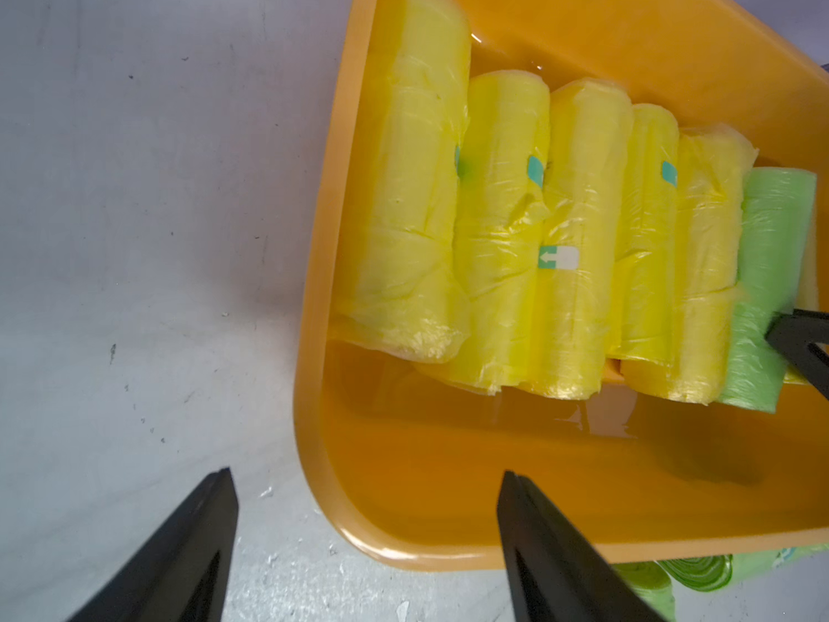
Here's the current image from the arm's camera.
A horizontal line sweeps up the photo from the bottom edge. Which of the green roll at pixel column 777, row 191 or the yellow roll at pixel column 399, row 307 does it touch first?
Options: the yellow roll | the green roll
the yellow roll
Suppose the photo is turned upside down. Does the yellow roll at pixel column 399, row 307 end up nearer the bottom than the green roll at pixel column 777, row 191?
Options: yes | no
no
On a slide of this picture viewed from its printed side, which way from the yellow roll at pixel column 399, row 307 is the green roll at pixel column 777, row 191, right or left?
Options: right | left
right
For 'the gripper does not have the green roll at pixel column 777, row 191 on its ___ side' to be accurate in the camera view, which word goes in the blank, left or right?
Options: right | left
left
